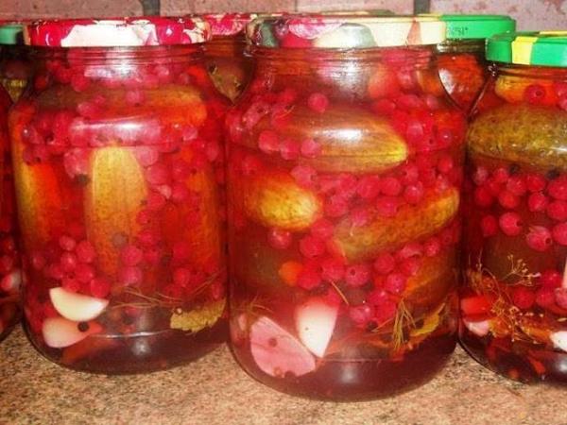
1. check: width of the canning jar at column 343, row 208 < 1.9in? Answer yes or no.
No
2. The green jar lid at column 476, row 25 and the patterned metal lid at column 345, row 31: which is further from the camera? Reply in plain English.
The green jar lid is further away.
3. hmm, the patterned metal lid at column 345, row 31 or the canning jar at column 343, row 208, which one is actually larger
Reply in plain English.
the canning jar
4. The jar neck at column 339, row 59 — real length (inches)? Reply in plain English.
It comes to about 3.2in.
